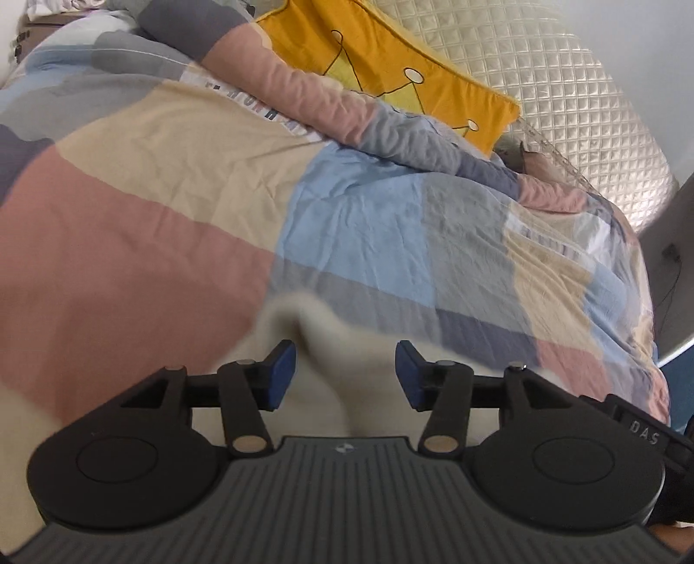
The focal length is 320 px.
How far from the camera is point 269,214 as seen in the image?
0.987ft

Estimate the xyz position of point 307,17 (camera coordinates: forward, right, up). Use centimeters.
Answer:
(53.9, -9.1, 54.3)

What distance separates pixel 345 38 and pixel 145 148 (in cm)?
49.7

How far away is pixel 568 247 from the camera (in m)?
0.538

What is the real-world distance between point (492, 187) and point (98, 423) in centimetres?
60.0

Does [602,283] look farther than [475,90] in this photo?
No

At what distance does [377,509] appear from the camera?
4.4 centimetres

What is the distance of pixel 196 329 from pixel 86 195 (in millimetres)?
153

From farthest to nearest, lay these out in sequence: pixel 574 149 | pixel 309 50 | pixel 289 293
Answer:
pixel 574 149
pixel 309 50
pixel 289 293

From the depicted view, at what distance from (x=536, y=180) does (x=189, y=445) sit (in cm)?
72.2

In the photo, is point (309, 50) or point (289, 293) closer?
point (289, 293)

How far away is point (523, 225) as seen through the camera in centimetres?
52.8

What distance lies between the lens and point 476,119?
66.4cm

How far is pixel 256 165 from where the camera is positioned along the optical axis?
338 mm

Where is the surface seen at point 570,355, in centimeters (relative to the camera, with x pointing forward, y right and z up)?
(40.5, 33.3, -12.5)

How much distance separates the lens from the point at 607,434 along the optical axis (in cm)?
5.1

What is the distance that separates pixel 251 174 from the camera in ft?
1.063
